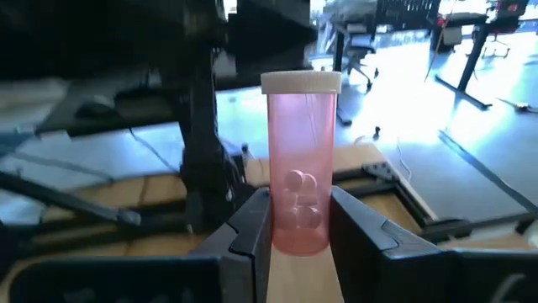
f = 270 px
- Estimate the straight-line distance from the gripper tips to the pink bottle at (300, 198).
- 18 mm
